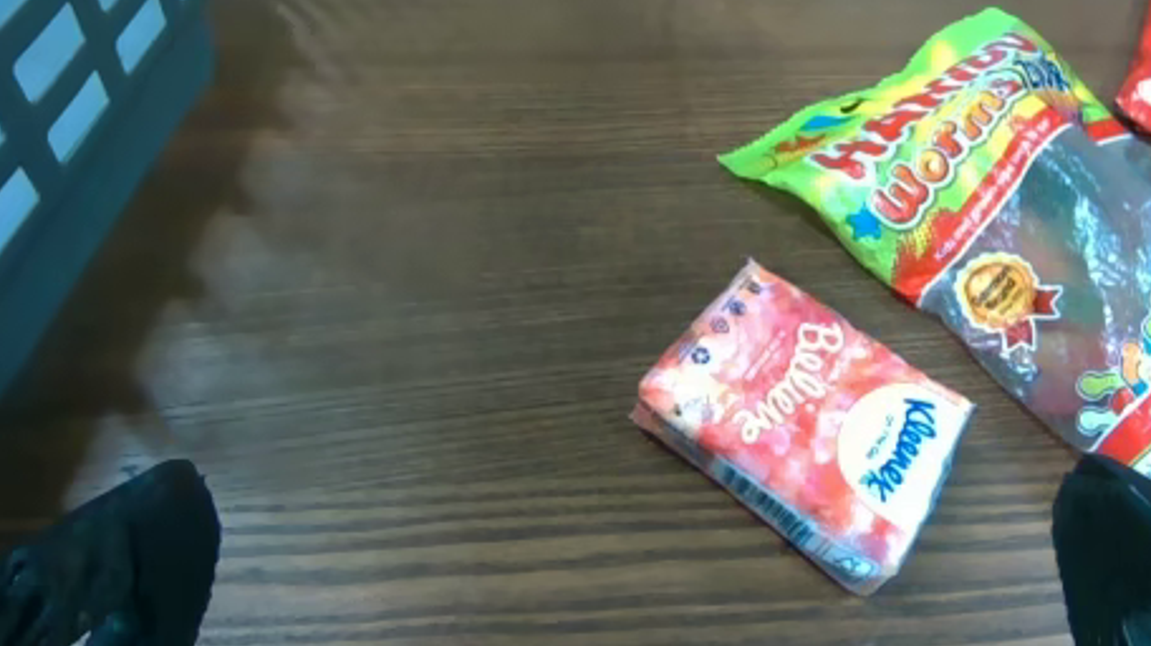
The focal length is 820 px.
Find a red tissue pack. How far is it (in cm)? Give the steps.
Position in the image: (803, 420)
Edges: (691, 324), (929, 513)
Size in the image = sqrt((929 - 691)^2 + (513 - 324)^2) = 304 px
Physical size ≈ 7.2 cm
Distance from the camera = focal length * physical size / size in the image = 820 * 7.2 / 304 = 19.4 cm
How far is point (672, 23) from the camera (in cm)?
34.4
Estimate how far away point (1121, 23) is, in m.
0.37
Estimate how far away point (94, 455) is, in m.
0.21
